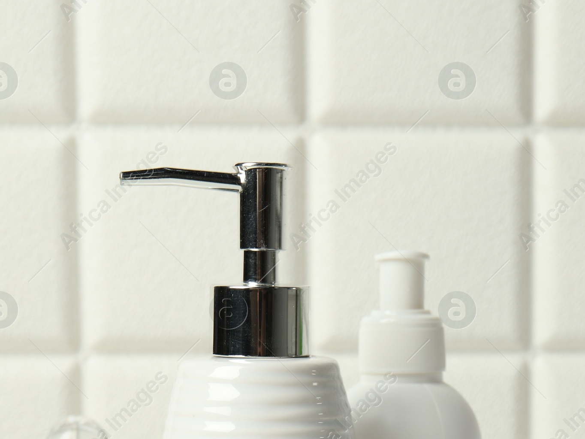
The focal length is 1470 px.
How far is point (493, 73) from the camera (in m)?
0.652
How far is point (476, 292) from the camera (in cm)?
65.7
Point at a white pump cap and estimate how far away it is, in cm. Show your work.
Position in the image: (401, 321)
Opposite edges: (401, 250), (401, 374)
Apparent size = 374 - 250 = 124 px
Actual size ≈ 4.2 cm
Depth = focal length * actual size / apparent size = 1470 * 4.2 / 124 = 49.8 cm
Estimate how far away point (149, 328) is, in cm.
64.9
